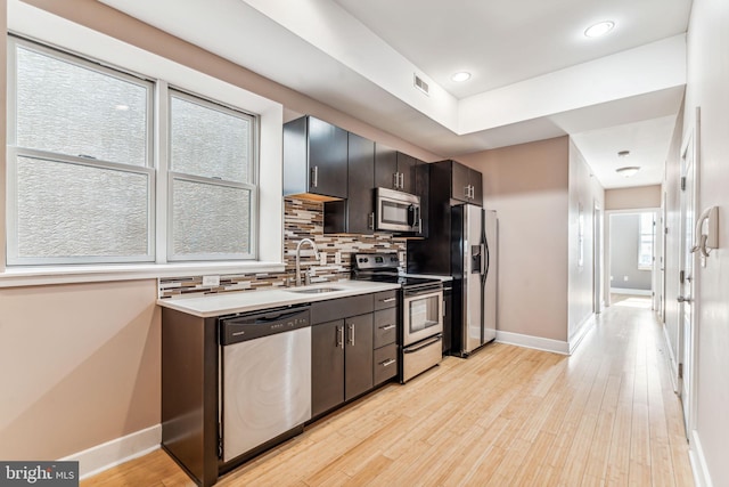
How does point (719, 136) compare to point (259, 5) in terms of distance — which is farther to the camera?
point (259, 5)

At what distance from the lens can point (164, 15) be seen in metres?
2.06

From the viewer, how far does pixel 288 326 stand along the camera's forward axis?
86.3 inches

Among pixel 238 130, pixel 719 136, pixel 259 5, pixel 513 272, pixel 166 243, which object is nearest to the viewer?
pixel 719 136

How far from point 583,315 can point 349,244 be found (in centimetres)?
393

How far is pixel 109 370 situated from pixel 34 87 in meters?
1.64

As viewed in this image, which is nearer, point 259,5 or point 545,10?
point 259,5

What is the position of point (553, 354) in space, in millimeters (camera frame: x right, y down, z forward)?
(2201, 1290, 4105)

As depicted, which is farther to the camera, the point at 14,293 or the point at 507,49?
the point at 507,49

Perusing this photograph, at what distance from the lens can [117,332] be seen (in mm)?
2045

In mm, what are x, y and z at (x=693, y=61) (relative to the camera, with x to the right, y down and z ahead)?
(2249, -1247, 2406)

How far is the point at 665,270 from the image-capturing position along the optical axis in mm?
5086

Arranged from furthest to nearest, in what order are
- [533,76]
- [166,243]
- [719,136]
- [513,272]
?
[513,272] > [533,76] > [166,243] > [719,136]

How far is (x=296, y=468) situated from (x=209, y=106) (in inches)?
102

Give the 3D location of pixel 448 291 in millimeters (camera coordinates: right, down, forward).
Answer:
(949, 542, 3986)

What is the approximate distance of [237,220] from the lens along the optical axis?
9.61 feet

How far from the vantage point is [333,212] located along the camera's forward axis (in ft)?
10.6

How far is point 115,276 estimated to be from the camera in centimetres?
201

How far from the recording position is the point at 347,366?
8.74 feet

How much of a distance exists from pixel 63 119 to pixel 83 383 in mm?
1516

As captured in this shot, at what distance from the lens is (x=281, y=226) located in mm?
2922

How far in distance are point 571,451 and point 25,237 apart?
3400 millimetres

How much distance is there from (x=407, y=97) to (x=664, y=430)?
3212mm
